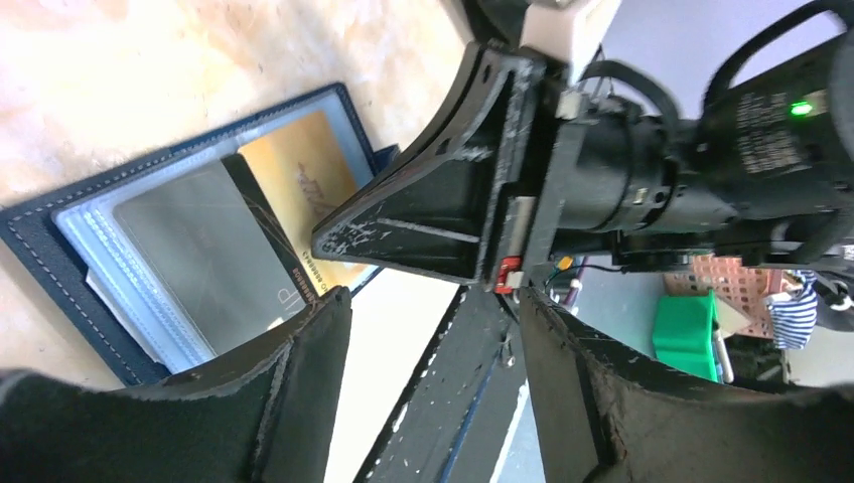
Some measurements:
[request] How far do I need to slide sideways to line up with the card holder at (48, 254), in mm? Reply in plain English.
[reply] The off-center distance of the card holder from the gripper centerline is 123 mm to the left.
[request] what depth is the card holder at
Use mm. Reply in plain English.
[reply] Measured from the camera, the card holder is 137 mm away.
